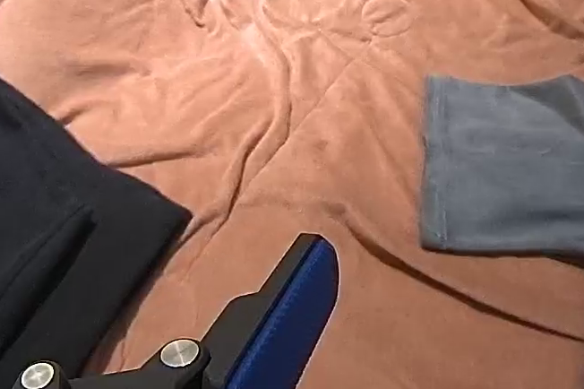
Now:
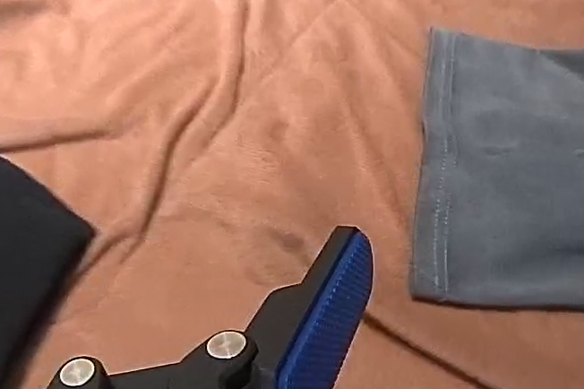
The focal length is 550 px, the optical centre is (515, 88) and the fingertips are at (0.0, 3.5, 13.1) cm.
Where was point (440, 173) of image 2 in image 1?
[438, 168]
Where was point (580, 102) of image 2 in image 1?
[541, 119]
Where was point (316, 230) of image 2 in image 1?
[353, 202]
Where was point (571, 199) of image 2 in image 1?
[535, 182]
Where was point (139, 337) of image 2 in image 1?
[225, 283]
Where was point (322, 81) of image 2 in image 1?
[350, 113]
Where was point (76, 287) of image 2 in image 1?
[178, 251]
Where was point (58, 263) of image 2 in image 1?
[164, 235]
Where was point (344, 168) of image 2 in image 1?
[370, 166]
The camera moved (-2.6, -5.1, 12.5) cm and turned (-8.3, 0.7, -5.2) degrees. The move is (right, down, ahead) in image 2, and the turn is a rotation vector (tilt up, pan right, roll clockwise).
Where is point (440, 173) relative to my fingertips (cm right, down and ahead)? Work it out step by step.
Same point in image 1: (438, 168)
Lens distortion: small
Corrected for the turn = (438, 168) rotated by (8.3, -0.7, 5.2) degrees = (429, 80)
Parallax in y = 80 − 173 = -93 px
Pixels from centre = 80 − 88 = -8 px
Depth = (focal length × move down − pixels from centre × move ahead) ÷ parallax = (550 × (-5.1) − (-8) × 12.5) ÷ (-93) = (-2805 − (-100)) ÷ (-93) = -2705 ÷ (-93) = 29.1 cm
Right of the camera = (x − centre x) × depth ÷ focal length = (440 − 515) × 29.1 ÷ 550 = -4.0 cm
Down from the camera = (y − centre y) × depth ÷ focal length = (173 − 88) × 29.1 ÷ 550 = 4.5 cm
Offset = (right, down, depth) − fingertips = (-4.0, 4.5, 29.1) − (0.0, 3.5, 13.1) = (-4.0, 1.0, 16.0) cm
Would the fingertips close on that exact spot? no
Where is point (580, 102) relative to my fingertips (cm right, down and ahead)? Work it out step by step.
Same point in image 1: (541, 119)
Lens distortion: small
Corrected for the turn = (541, 119) rotated by (8.3, -0.7, 5.2) degrees = (535, 41)
Parallax in y = 41 − 102 = -61 px
Pixels from centre = 41 − 88 = -47 px
Depth = (focal length × move down − pixels from centre × move ahead) ÷ parallax = (550 × (-5.1) − (-47) × 12.5) ÷ (-61) = (-2805 − (-587.5)) ÷ (-61) = -2217.5 ÷ (-61) = 36.4 cm
Right of the camera = (x − centre x) × depth ÷ focal length = (580 − 515) × 36.4 ÷ 550 = 4.3 cm
Down from the camera = (y − centre y) × depth ÷ focal length = (102 − 88) × 36.4 ÷ 550 = 0.9 cm
Offset = (right, down, depth) − fingertips = (4.3, 0.9, 36.4) − (0.0, 3.5, 13.1) = (4.3, -2.6, 23.3) cm
Would the fingertips close on that exact spot? no
